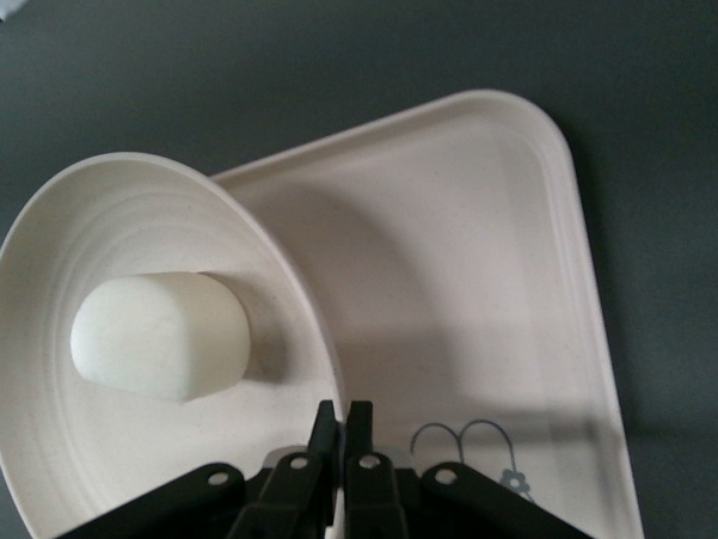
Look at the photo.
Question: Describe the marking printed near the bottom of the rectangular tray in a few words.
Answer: Grey curved outline with a small flower

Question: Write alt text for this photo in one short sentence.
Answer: A black gripper above a round pale bowl holding a white bun-like object, beside a pale rectangular tray on a dark surface.

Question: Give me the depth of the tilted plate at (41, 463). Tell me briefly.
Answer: The camera sees the tilted plate at (41, 463) at a depth of 22 centimeters.

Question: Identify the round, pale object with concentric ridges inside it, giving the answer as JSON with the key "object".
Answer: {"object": "bowl"}

